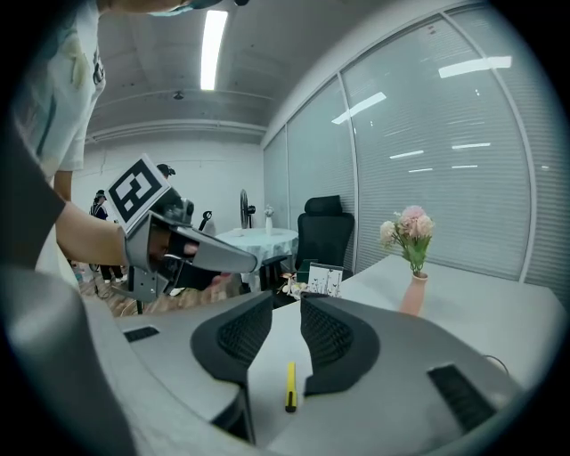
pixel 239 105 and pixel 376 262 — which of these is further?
pixel 239 105

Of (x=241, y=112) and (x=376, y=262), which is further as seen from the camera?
(x=241, y=112)

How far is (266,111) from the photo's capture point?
2.383 meters

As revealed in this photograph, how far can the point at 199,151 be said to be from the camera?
233.2 centimetres

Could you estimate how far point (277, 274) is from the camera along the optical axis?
3.712 ft

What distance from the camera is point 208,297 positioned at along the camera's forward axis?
1.454 meters

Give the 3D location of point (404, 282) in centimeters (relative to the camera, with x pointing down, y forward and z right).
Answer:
(23.2, 41.4, 48.3)

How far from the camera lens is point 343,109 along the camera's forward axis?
92.6 cm

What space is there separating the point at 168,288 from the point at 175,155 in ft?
10.900

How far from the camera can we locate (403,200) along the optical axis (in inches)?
26.39

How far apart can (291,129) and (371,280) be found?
205.6 cm

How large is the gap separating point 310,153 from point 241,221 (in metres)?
1.814

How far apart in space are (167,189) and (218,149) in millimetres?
3191

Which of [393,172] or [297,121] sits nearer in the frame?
[393,172]

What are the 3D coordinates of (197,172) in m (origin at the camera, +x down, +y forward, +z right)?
(-1.103, 2.371, -1.824)

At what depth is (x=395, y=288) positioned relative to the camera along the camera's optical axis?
39.7 cm

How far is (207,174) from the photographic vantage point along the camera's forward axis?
2.463 m
